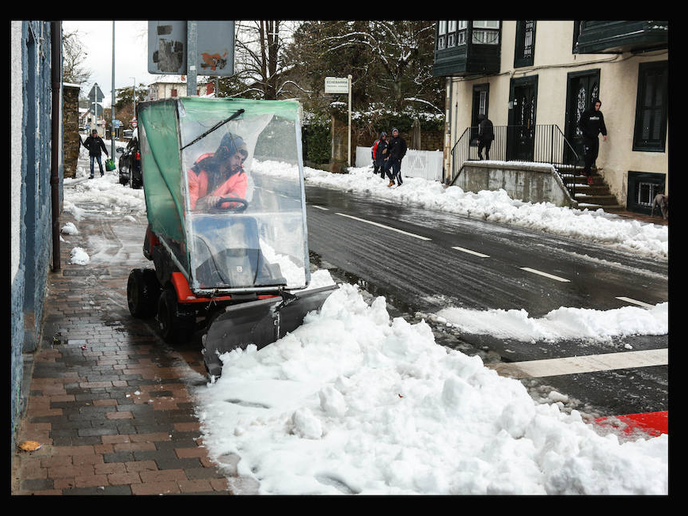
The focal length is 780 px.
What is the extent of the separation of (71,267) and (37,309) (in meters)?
3.97

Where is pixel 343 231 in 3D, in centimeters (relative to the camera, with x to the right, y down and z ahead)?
(-2, -53, 1564)

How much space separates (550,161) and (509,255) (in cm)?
1113

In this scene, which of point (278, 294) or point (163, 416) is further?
point (278, 294)

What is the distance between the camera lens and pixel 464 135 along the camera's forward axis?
2881 centimetres

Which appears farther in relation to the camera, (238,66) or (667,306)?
(238,66)

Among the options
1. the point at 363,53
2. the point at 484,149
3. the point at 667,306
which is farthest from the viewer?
the point at 363,53

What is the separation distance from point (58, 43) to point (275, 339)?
19.8 feet

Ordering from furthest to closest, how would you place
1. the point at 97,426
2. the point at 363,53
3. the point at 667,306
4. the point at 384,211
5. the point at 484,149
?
the point at 363,53 > the point at 484,149 > the point at 384,211 > the point at 667,306 > the point at 97,426

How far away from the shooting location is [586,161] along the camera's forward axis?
20.7 metres

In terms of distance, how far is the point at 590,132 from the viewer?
2025 cm

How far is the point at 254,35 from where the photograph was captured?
129 feet

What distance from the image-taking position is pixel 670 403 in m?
4.41

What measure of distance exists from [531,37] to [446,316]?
60.4 feet

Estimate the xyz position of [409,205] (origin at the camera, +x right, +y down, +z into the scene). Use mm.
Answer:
(1858, -1489, 22042)

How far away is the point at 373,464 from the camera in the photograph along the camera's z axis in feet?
14.3

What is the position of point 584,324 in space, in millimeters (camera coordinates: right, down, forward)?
(2508, 697, 8131)

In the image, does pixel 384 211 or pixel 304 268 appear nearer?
pixel 304 268

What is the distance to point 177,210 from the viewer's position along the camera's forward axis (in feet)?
22.2

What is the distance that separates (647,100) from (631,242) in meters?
6.83

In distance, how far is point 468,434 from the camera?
472 centimetres

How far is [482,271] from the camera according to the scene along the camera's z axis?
11.4 metres

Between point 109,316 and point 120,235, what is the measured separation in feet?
20.3
